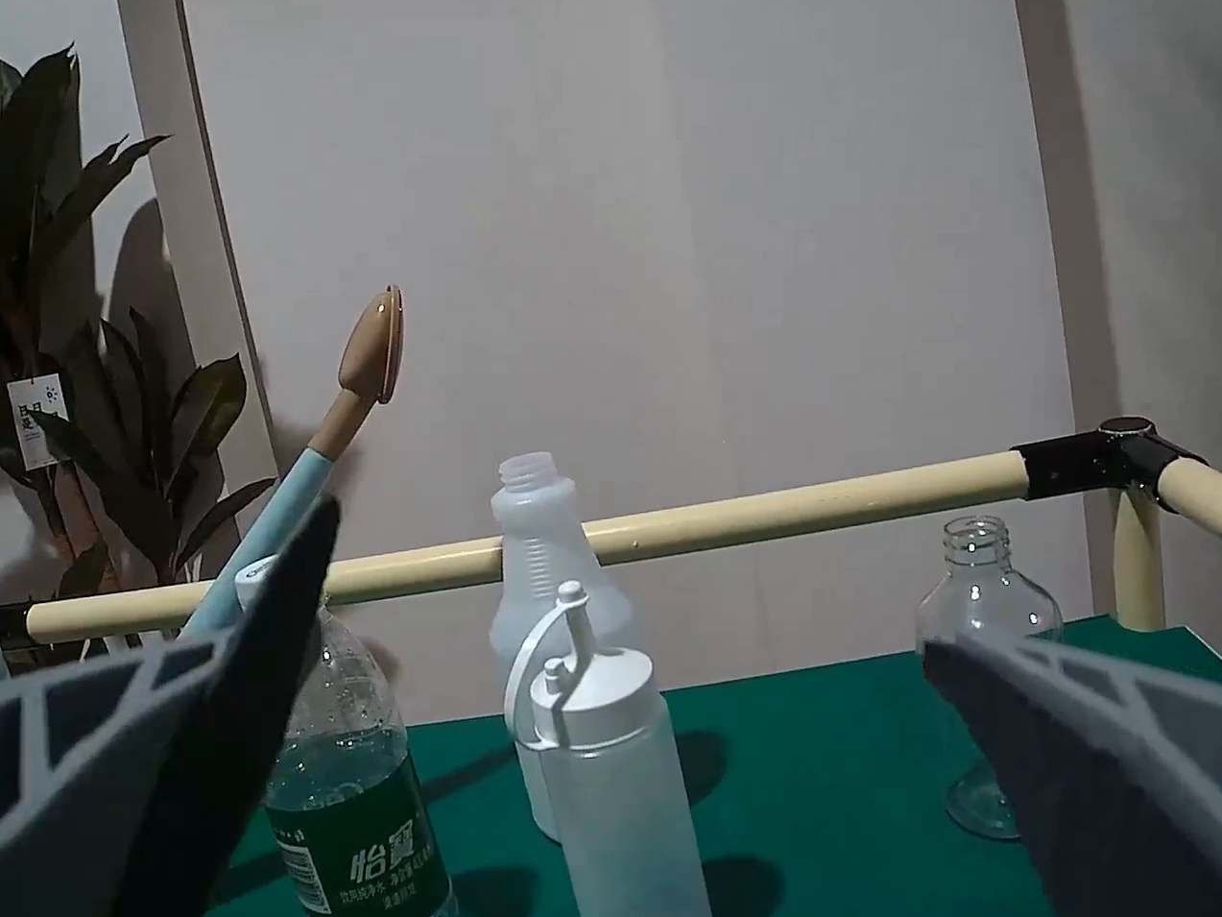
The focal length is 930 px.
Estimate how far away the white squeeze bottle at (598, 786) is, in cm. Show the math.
Physical size ≈ 4.9 cm
Opposite edges: (550, 799), (680, 766)
Size in the image = sqrt((680 - 550)^2 + (799 - 766)^2) = 134 px
Distance = focal length * physical size / size in the image = 930 * 4.9 / 134 = 34.0 cm
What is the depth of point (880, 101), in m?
1.317
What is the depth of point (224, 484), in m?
1.461
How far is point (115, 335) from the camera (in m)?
1.335
